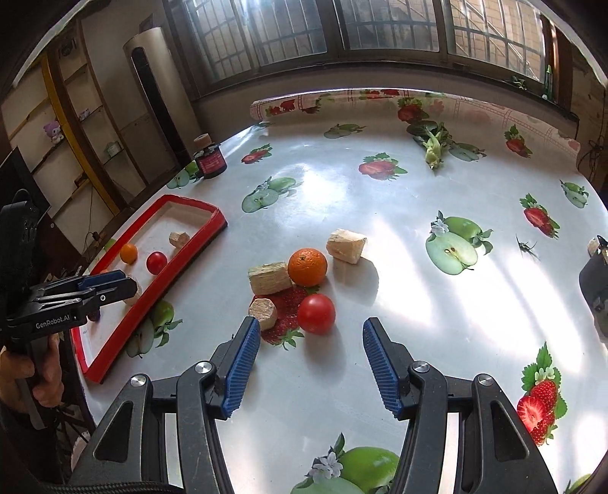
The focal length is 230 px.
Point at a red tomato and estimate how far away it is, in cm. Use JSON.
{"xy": [316, 314], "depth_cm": 17.7}
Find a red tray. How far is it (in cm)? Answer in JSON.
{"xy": [160, 289], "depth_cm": 24.1}
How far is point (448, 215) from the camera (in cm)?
24.4
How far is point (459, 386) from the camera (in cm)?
6.6
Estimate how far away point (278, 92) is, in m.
1.28
